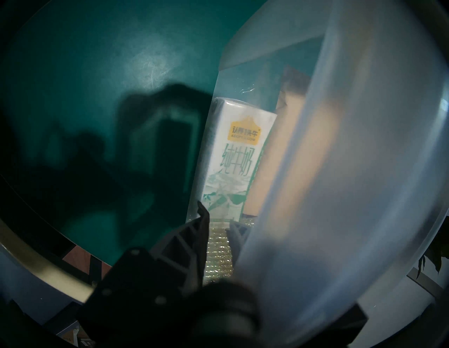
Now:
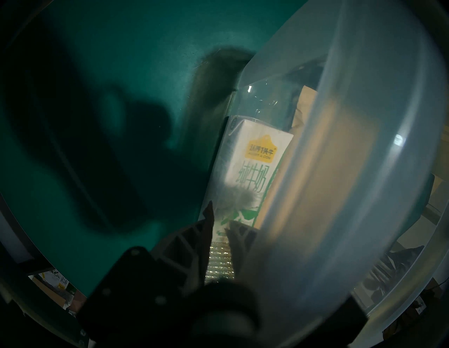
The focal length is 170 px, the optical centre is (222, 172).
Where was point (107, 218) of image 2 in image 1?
[95, 156]
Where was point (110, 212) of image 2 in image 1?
[97, 149]
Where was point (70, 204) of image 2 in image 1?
[63, 152]
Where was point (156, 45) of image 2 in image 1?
[112, 26]
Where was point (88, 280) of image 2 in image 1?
[87, 230]
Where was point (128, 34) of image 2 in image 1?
[93, 23]
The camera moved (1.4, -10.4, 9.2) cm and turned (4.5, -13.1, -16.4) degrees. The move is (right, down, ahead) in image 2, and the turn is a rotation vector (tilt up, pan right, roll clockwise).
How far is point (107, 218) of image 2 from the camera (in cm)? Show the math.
Match in image 1: (95, 156)
Lens distortion: too large to triangulate
Depth by eye ≈ 18.7 cm
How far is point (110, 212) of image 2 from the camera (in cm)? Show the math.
Match in image 1: (97, 149)
Lens distortion: too large to triangulate
Depth by eye ≈ 18.5 cm
